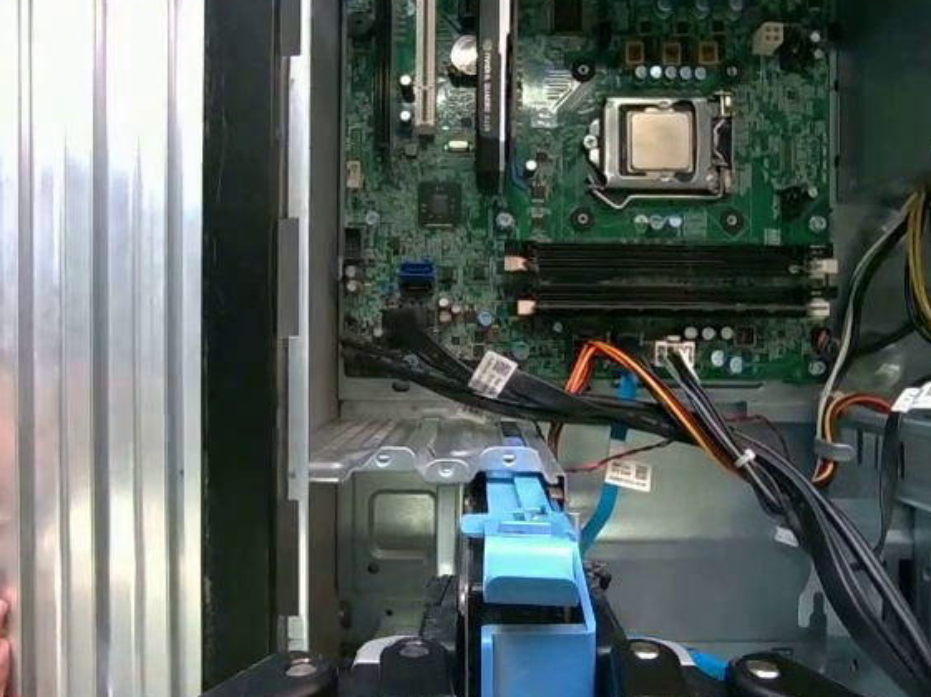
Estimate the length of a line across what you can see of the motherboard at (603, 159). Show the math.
Physical size ≈ 24.4 cm
Opposite edges: (344, 159), (832, 159)
Size in pixels = 832 - 344 = 488 px
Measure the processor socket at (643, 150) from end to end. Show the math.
Physical size ≈ 7.2 cm
Opposite edges: (588, 153), (732, 147)
Size in pixels = √((732 - 588)² + (153 - 147)²) = 144 px
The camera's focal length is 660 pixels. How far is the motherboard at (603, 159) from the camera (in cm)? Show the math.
Depth = focal length × physical size / size in pixels = 660 × 24.4 / 488 = 33.0 cm
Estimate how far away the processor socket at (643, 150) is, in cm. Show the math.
Depth = focal length × physical size / size in pixels = 660 × 7.2 / 144 = 33.0 cm
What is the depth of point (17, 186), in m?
0.35
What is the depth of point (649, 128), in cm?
32.1
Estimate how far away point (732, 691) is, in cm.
10.7
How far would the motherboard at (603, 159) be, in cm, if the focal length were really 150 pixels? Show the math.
Depth = focal length × physical size / size in pixels = 150 × 24.4 / 488 = 7.5 cm
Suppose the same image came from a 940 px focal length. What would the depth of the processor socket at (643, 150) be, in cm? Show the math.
Depth = focal length × physical size / size in pixels = 940 × 7.2 / 144 = 47.0 cm
